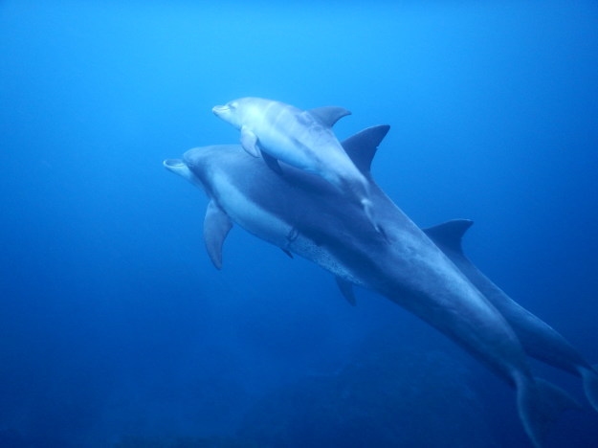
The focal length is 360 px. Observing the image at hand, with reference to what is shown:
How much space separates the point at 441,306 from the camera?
3.89 m

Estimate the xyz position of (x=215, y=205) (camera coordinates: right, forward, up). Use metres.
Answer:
(-1.34, 5.79, 0.30)

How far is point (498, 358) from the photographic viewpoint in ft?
12.3

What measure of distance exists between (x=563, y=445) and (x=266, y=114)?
38.2ft

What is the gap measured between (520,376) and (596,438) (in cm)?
892

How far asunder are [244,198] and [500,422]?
1010 centimetres

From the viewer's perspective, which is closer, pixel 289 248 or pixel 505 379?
pixel 505 379

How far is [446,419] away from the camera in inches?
396

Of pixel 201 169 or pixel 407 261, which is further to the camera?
pixel 201 169

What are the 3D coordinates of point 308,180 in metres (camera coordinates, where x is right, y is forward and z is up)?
(0.12, 4.60, 0.55)

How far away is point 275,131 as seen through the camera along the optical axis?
389cm

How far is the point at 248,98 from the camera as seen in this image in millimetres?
4645

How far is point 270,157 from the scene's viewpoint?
4.30 metres

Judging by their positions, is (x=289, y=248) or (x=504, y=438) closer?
(x=289, y=248)

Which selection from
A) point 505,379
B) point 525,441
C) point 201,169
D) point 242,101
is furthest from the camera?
point 525,441

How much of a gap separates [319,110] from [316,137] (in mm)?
702

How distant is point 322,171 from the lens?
140 inches

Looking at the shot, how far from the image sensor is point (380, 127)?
4219 mm

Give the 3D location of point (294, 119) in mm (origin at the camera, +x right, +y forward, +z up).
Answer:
(-50, 3797, 1102)

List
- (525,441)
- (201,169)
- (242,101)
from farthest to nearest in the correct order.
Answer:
1. (525,441)
2. (201,169)
3. (242,101)

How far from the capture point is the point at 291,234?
4707 millimetres

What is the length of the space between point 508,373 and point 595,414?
9.31 meters

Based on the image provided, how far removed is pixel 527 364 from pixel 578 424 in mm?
9121
